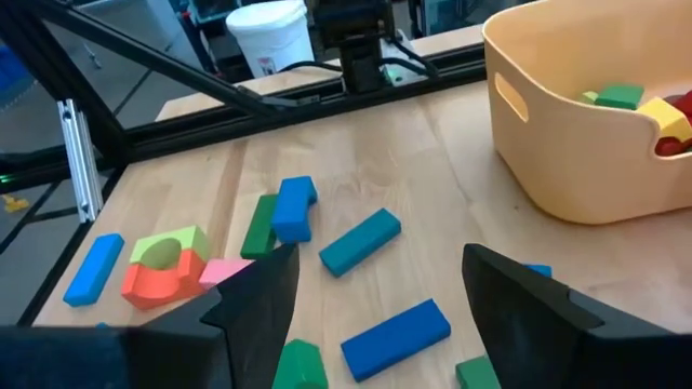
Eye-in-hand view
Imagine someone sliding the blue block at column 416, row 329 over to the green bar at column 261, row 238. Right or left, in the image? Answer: left
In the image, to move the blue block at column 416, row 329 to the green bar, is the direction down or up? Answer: up
